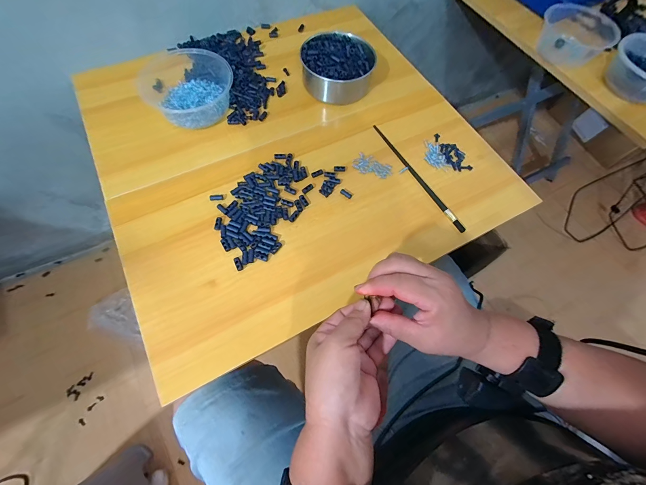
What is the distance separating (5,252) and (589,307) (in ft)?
5.424

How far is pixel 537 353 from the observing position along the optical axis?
10.05 inches

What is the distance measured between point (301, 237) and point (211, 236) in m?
0.121

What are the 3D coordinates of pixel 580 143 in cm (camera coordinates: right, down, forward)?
(91.2, -35.0, 101.1)

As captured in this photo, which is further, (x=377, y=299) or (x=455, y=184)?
(x=455, y=184)

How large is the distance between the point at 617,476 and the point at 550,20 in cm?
72.2

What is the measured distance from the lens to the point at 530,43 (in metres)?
0.580

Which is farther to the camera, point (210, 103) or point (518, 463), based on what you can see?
point (210, 103)

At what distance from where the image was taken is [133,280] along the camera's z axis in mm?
354

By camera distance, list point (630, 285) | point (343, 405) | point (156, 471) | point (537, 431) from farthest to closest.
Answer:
point (630, 285) > point (156, 471) > point (537, 431) > point (343, 405)

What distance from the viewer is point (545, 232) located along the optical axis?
0.936 m

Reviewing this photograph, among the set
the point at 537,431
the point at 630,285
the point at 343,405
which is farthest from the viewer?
the point at 630,285

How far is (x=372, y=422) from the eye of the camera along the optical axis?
0.750 feet

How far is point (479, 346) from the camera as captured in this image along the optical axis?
0.852ft

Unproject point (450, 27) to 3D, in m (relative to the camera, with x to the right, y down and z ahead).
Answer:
(0.341, -0.576, 0.766)

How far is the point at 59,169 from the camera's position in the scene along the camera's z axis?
61.6 centimetres

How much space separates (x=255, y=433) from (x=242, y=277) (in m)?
0.191

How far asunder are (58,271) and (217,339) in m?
0.786

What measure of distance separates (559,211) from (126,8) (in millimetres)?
1236

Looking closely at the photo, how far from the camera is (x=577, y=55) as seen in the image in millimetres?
543

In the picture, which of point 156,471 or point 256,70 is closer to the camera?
point 256,70

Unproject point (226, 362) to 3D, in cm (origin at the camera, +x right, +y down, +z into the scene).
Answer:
(-11.1, 13.9, 32.9)

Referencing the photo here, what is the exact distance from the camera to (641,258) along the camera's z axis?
0.884 metres
